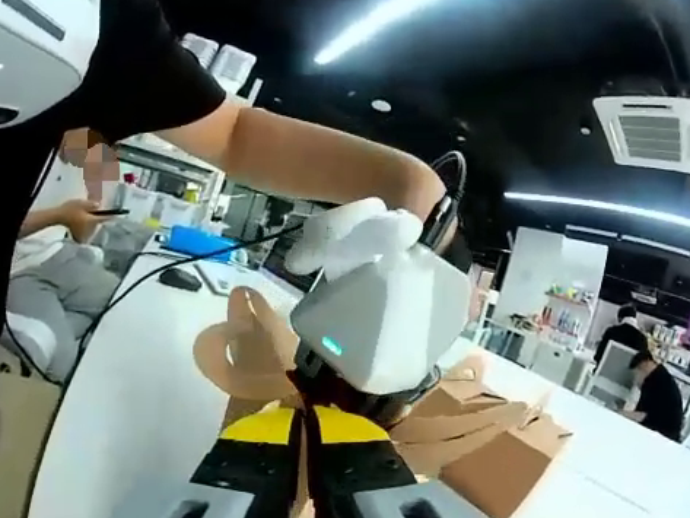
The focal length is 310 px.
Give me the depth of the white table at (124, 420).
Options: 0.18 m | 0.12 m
0.18 m
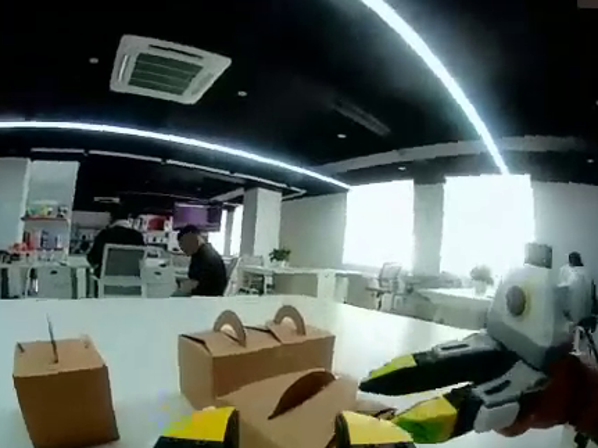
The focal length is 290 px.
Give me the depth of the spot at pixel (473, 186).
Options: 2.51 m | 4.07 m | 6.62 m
4.07 m
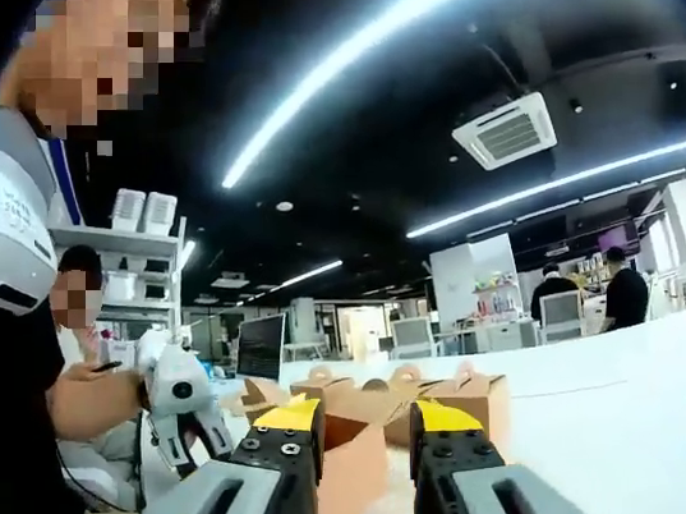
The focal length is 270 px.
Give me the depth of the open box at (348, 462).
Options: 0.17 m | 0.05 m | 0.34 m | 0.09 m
0.17 m
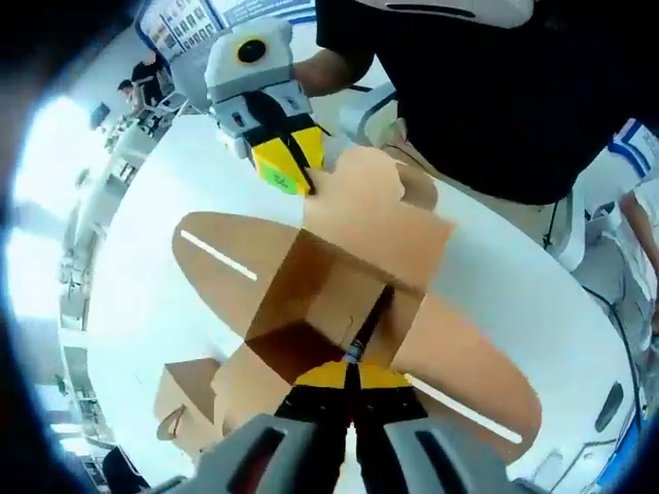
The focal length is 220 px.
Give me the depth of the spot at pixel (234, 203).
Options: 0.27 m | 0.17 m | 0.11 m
0.27 m
